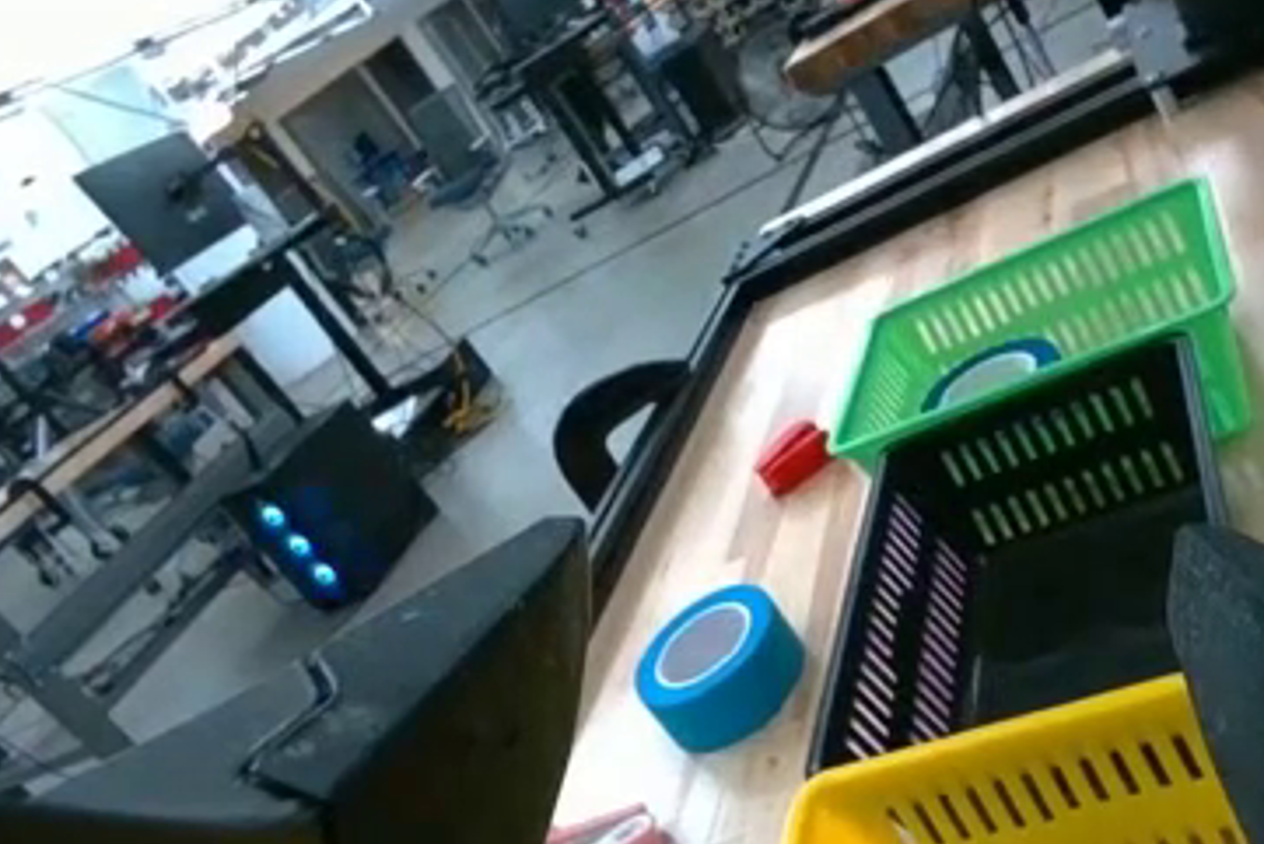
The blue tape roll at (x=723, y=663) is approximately 5.6 centimeters in width.
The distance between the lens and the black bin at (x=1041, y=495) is 39.8 centimeters.
